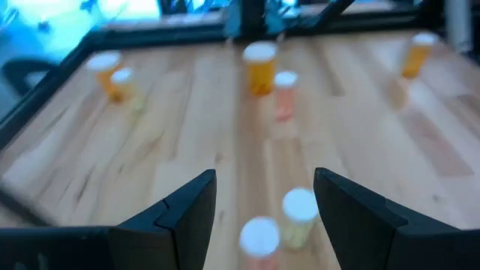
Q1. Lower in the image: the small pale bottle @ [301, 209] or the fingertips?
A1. In the image, the small pale bottle @ [301, 209] appears lower than the fingertips.

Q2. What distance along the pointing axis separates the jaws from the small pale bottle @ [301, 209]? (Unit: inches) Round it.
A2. I'd say 2 in.

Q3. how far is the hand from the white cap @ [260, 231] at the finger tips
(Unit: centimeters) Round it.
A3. The white cap @ [260, 231] is 7 cm away.

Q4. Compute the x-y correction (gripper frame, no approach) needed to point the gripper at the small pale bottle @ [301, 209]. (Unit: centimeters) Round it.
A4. You'd move 3 cm right and 5 cm down.

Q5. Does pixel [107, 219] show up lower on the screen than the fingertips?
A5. Yes.

